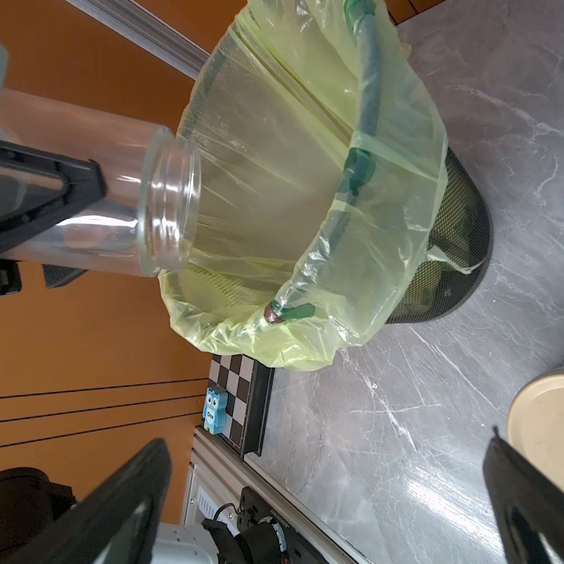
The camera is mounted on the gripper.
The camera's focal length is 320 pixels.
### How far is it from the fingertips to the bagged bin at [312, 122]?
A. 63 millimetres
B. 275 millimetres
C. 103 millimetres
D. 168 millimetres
B

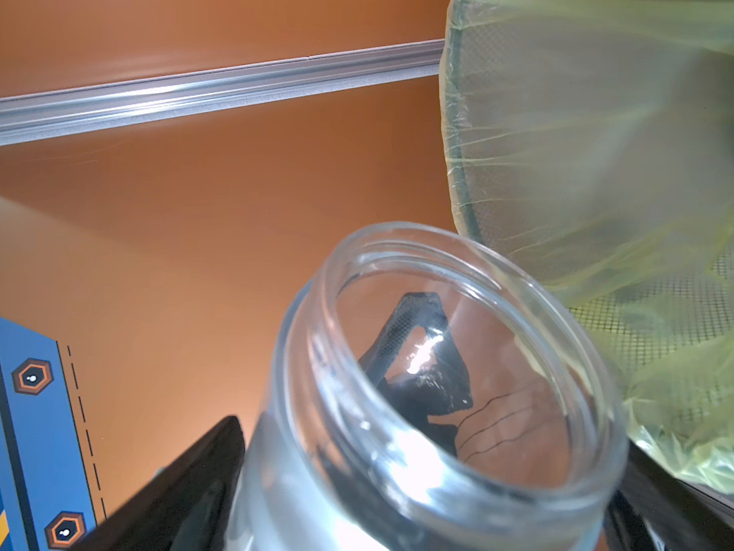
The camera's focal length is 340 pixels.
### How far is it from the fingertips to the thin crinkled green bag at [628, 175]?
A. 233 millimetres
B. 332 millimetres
A

